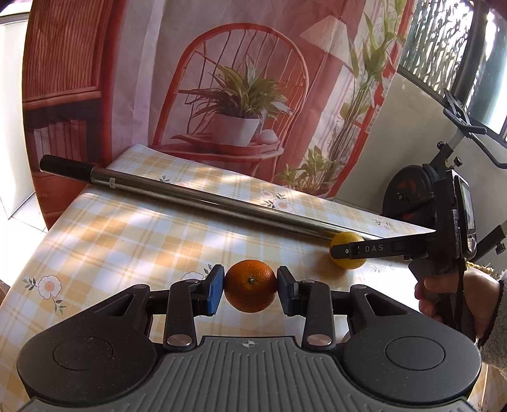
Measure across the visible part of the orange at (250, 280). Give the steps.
True size ≈ 3.3 cm
Opposite edges: (250, 259), (250, 312)
Size in the image = 312 - 259 = 53 px
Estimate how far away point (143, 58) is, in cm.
36.4
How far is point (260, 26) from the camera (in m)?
0.426
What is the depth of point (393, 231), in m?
0.482
